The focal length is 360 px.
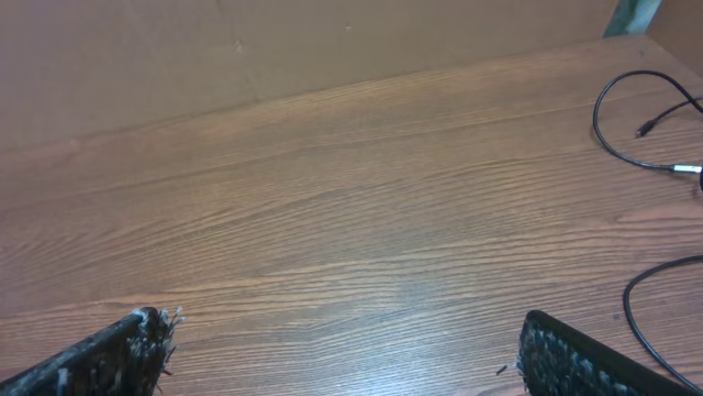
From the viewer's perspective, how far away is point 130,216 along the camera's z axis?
22.05 inches

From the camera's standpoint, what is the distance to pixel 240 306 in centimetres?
43.9

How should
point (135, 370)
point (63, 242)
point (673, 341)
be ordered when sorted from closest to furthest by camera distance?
1. point (135, 370)
2. point (673, 341)
3. point (63, 242)

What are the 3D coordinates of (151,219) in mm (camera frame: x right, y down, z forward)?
(-305, 36, 549)

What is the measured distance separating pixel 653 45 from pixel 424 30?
41.1cm

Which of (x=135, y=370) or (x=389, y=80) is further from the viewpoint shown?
(x=389, y=80)

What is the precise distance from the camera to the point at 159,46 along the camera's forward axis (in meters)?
0.597

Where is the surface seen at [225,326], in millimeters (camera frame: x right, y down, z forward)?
(-147, 155, 426)

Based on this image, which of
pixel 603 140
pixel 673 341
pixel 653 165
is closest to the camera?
pixel 673 341

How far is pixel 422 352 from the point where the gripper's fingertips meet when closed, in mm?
321

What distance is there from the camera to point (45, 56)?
0.591 meters

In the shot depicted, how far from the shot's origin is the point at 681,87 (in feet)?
1.805

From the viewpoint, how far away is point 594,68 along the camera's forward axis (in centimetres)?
61.3

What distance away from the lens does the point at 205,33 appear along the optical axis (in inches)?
23.16

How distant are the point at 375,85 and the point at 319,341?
0.471m

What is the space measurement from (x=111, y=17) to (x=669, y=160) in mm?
845

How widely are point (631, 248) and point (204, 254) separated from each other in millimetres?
537

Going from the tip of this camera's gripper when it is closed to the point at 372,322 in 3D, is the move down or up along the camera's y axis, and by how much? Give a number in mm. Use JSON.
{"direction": "down", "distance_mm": 108}

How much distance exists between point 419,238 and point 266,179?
0.256 meters

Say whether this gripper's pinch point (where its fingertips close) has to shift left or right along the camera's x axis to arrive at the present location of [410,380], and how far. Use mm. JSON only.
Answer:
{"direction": "right", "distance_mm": 64}

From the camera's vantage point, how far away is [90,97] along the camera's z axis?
0.654 m

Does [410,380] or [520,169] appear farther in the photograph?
[520,169]

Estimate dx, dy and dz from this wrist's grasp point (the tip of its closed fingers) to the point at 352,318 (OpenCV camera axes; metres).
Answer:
(0.005, 0.106, 0.315)

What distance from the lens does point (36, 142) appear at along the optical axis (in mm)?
717

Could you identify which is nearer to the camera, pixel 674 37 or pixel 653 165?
pixel 653 165

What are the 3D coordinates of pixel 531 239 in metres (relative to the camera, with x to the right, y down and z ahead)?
(0.225, 0.053, 0.437)

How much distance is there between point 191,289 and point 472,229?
0.373m
